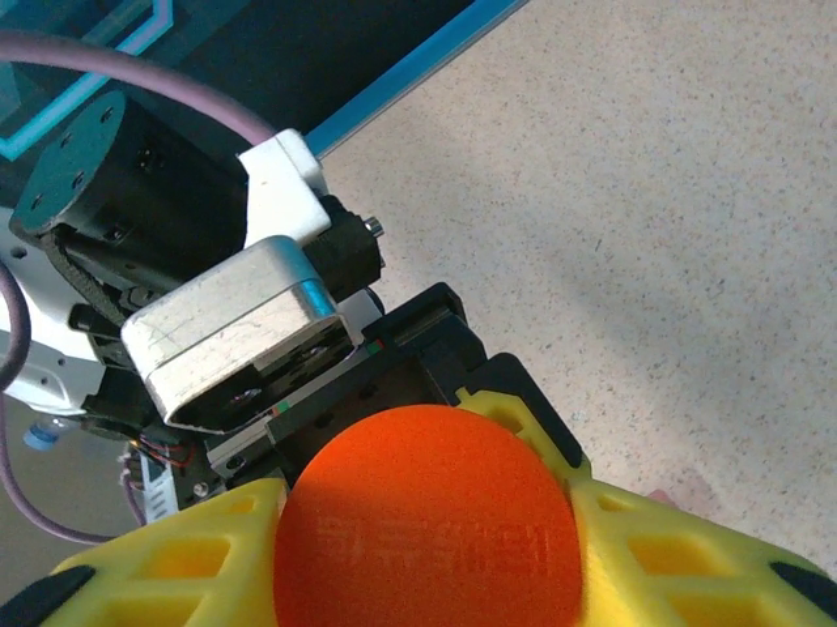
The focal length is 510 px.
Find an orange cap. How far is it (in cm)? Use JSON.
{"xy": [425, 521], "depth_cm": 8.2}
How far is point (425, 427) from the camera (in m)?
0.089
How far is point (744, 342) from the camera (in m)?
0.373
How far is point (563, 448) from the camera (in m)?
0.144
